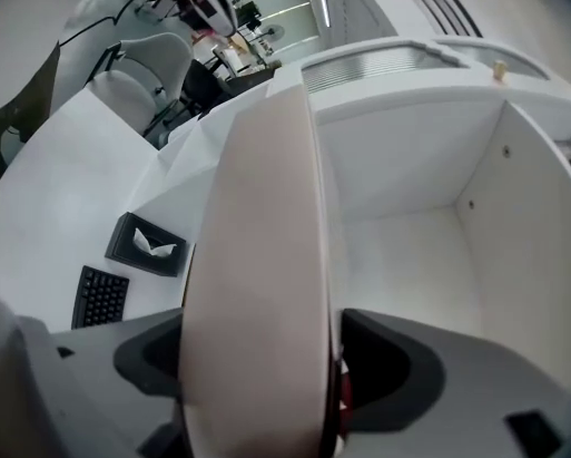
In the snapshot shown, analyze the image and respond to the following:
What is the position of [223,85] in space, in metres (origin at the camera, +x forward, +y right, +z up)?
(1.038, -0.483, 1.154)

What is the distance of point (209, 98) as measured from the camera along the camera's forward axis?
1148 millimetres

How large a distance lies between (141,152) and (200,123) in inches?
10.20

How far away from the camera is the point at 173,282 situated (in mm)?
461

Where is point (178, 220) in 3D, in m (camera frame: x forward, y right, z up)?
(0.365, -0.261, 0.021)

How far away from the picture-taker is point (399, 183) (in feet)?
0.752

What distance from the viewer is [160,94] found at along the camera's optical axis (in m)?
1.048

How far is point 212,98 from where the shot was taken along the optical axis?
115.6 cm

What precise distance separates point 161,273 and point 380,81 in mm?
613

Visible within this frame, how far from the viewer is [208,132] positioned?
412 mm

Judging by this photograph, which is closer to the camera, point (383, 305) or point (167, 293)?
point (383, 305)

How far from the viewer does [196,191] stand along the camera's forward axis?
269 millimetres

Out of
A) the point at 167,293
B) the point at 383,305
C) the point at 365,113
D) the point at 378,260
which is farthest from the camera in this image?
the point at 167,293

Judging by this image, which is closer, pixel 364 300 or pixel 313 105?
pixel 313 105

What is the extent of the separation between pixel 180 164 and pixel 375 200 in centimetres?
41.2

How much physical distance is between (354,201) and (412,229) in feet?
0.441

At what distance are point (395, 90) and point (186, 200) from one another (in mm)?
358

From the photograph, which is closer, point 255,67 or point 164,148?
point 164,148

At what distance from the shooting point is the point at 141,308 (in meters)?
0.370

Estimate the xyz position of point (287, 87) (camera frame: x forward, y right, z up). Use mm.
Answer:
(220, 7, 226)

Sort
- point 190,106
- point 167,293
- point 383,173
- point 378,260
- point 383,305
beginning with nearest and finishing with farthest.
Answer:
point 383,173 < point 383,305 < point 378,260 < point 167,293 < point 190,106

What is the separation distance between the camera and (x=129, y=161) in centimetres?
39.1

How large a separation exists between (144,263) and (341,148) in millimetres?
507
